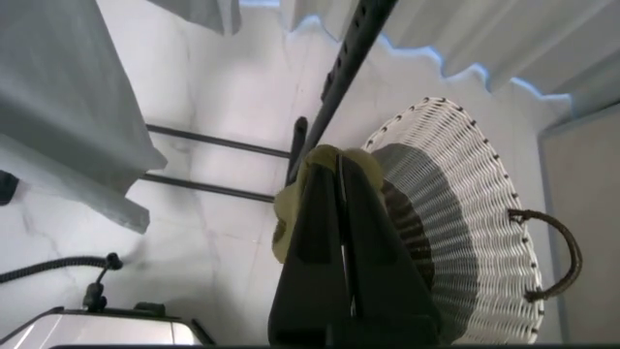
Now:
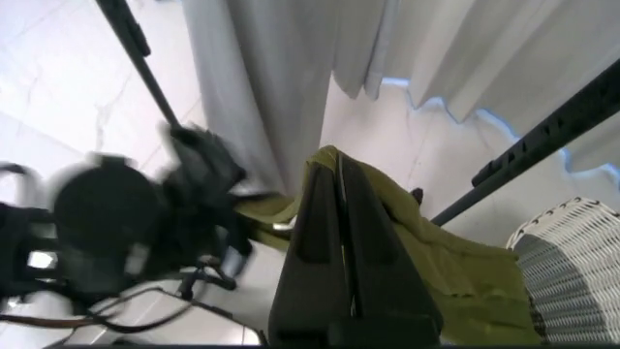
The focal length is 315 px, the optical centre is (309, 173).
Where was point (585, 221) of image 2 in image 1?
[438, 121]
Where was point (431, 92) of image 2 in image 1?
[304, 10]
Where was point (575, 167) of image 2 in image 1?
[448, 71]
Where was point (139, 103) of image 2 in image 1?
out of view
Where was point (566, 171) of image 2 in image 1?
[442, 76]
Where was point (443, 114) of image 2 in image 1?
[321, 34]
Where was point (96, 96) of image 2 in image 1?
out of view
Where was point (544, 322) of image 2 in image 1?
[422, 221]
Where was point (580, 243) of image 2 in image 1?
[438, 143]
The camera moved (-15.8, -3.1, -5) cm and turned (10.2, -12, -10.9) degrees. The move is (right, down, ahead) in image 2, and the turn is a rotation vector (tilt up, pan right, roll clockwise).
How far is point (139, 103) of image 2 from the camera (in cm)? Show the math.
Same point in image 1: out of view, so can't triangulate
Depth ~ 113.4 cm
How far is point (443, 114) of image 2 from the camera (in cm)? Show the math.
Same point in image 1: (321, 34)
Lens distortion: small
Without the rotation = (321, 34) rotated by (-10.2, 12, 10.9) degrees = (406, 104)
Parallax in x = 406 - 443 = -37 px
Pixels from centre = 406 - 309 = 97 px
Depth = (focal length * move right - pixels from centre * move ahead) / parallax = (315 * (-15.8) - 97 * (-5)) / (-37) = (-4977 - (-485)) / (-37) = -4492 / (-37) = 121.4 cm
